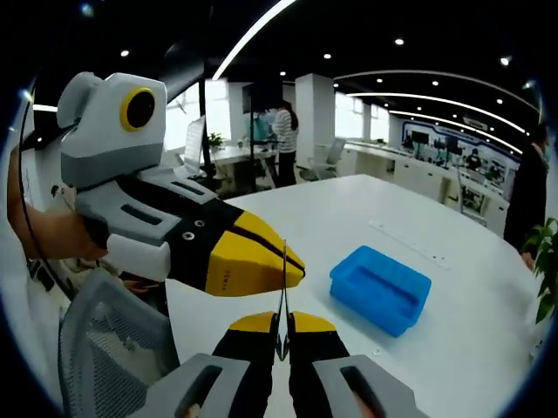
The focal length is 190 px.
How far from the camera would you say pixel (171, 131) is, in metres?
3.08 meters
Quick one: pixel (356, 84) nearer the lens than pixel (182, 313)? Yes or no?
no
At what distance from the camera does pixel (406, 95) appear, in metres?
3.01 meters
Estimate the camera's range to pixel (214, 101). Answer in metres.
3.25 meters
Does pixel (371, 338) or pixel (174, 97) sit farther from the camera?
pixel (174, 97)
